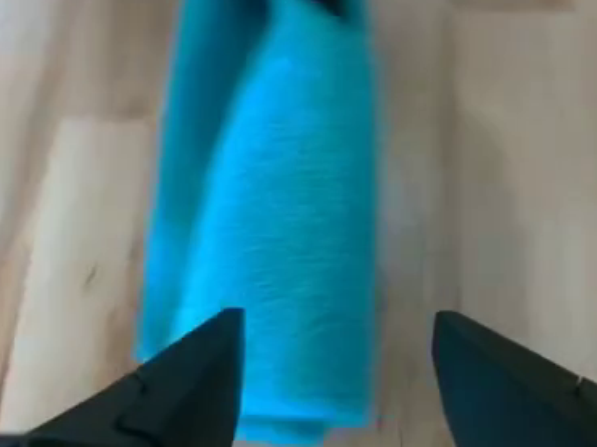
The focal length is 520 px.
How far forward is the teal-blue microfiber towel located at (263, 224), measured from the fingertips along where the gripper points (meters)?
approximately 0.029 meters
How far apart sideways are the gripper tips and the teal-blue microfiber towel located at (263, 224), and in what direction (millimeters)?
20 millimeters to the left
